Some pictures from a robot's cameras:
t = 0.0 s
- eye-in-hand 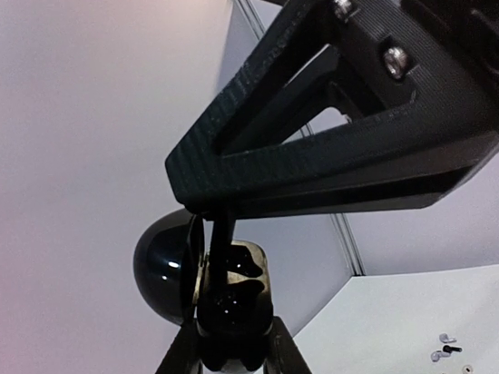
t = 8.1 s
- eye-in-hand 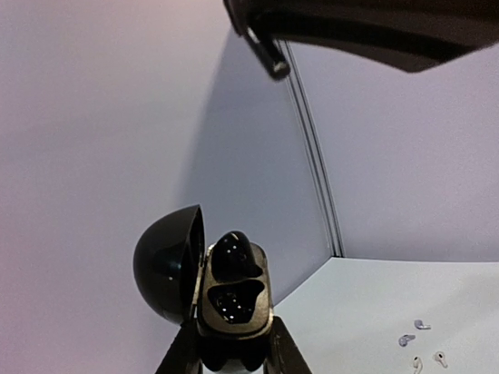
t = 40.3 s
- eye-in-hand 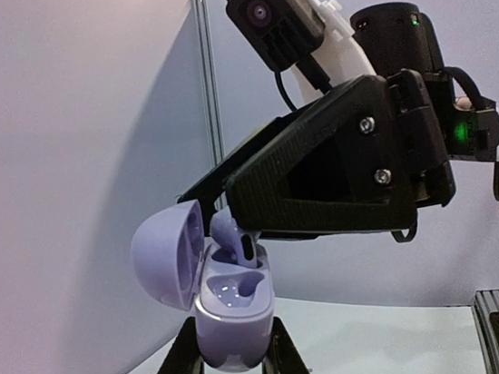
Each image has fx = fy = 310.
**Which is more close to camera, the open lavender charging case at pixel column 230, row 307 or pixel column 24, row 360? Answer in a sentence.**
Of the open lavender charging case at pixel column 230, row 307 and pixel column 24, row 360, the lower depth value goes to the open lavender charging case at pixel column 230, row 307.

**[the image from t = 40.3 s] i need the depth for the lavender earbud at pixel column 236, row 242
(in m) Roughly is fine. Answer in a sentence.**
Seen from the camera, the lavender earbud at pixel column 236, row 242 lies at a depth of 0.09m.

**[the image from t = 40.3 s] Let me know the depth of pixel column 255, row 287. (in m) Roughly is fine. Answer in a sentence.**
Relative to the camera, pixel column 255, row 287 sits at a depth of 0.08m.

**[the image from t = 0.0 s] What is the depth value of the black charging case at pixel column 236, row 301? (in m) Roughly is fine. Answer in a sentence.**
The image puts the black charging case at pixel column 236, row 301 at a depth of 0.08m.

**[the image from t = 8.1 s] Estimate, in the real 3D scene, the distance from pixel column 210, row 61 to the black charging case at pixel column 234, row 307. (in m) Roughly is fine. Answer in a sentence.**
Taking depth into account, pixel column 210, row 61 and the black charging case at pixel column 234, row 307 are 0.65m apart.

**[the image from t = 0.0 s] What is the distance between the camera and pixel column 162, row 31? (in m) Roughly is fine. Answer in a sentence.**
Pixel column 162, row 31 sits 0.62m from the camera.

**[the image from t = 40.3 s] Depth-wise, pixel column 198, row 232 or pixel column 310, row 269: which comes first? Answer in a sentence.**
Of pixel column 198, row 232 and pixel column 310, row 269, the one in front from the camera's view is pixel column 198, row 232.

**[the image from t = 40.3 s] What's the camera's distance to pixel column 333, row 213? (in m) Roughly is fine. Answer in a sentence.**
Pixel column 333, row 213 lies at roughly 0.11m from the camera.

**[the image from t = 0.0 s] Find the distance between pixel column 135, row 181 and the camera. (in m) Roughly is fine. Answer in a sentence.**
The distance between the camera and pixel column 135, row 181 comes out to 0.53m.

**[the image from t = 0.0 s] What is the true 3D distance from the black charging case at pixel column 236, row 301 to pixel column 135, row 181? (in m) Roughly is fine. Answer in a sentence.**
The segment joining the black charging case at pixel column 236, row 301 and pixel column 135, row 181 has a length of 0.49m.

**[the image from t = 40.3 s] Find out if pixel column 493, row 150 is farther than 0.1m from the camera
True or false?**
true

